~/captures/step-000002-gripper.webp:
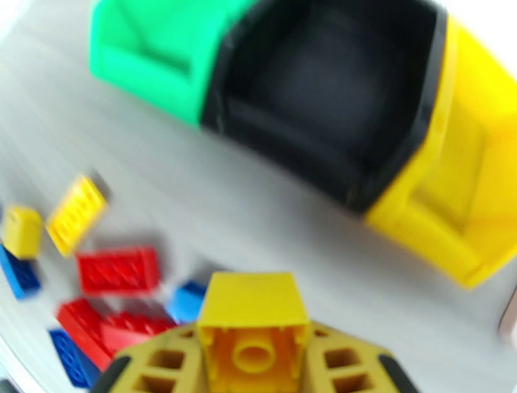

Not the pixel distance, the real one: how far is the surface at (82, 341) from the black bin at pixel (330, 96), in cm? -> The distance is about 27.5 centimeters.
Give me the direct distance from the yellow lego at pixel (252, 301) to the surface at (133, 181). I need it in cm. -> It's about 15.6 centimeters.
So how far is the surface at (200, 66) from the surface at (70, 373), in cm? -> The distance is about 27.9 centimeters.
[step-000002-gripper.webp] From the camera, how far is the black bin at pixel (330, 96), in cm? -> 19.5 centimeters.
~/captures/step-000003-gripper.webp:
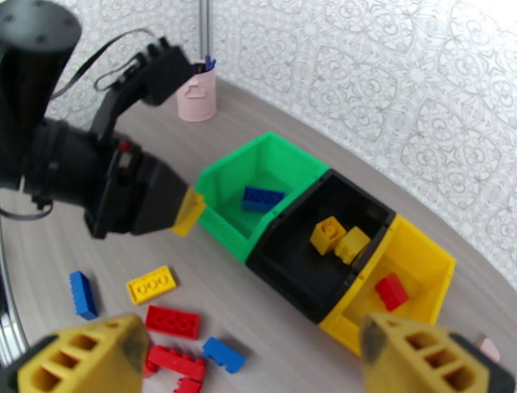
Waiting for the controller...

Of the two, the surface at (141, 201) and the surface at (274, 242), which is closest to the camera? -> Closer: the surface at (141, 201)
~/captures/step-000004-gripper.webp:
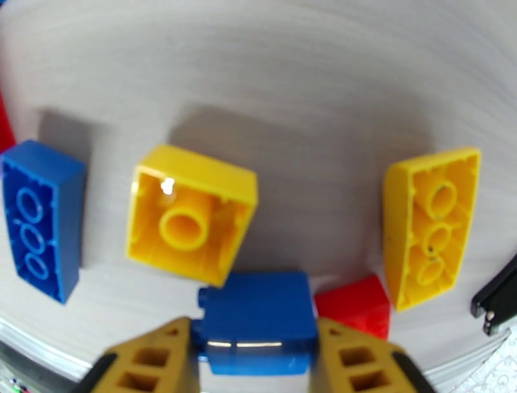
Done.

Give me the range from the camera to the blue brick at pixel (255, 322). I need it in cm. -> Estimated at 8.0 centimeters.
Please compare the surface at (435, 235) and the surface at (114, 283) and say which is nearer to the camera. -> The surface at (435, 235), by the look of it.
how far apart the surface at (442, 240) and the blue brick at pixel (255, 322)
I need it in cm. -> They're about 7.2 centimeters apart.
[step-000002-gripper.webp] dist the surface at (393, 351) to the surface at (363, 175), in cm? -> Close to 15.4 centimeters.
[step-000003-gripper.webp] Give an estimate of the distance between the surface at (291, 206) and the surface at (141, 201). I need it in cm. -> The distance is about 20.2 centimeters.
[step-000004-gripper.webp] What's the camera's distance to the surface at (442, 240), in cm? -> Roughly 7.9 centimeters from the viewpoint.
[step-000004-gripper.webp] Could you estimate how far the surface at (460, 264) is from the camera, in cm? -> I'd estimate 8.0 centimeters.
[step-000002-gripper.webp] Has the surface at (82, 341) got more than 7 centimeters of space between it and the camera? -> Yes
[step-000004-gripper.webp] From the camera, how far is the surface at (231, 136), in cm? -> Roughly 8.1 centimeters from the viewpoint.
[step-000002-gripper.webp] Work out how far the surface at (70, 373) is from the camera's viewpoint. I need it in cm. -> Somewhere near 15.8 centimeters.
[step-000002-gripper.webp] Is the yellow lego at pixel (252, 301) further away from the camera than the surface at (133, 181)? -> No
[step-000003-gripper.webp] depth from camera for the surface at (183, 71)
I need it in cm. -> That's 18.4 centimeters.
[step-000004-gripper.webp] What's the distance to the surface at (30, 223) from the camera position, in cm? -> Looks like 7.1 centimeters.
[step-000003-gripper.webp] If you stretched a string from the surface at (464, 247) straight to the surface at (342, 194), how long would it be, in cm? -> It's about 30.2 centimeters.
